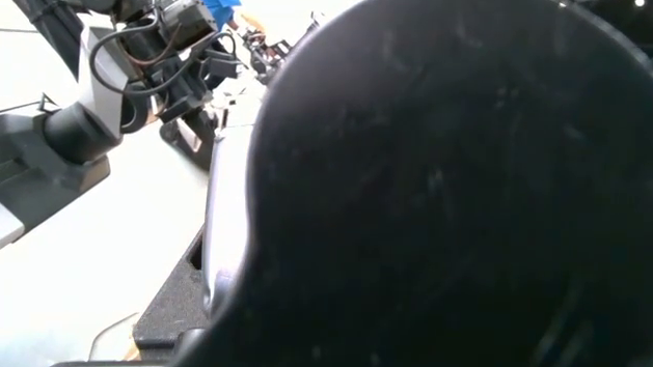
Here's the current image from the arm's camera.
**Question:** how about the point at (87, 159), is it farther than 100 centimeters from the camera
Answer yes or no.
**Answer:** No

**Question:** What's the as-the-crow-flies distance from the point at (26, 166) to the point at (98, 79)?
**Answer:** ~14.6 centimeters

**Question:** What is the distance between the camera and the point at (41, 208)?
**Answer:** ~42.0 centimeters

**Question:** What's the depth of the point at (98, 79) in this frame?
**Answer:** ~41.8 centimeters

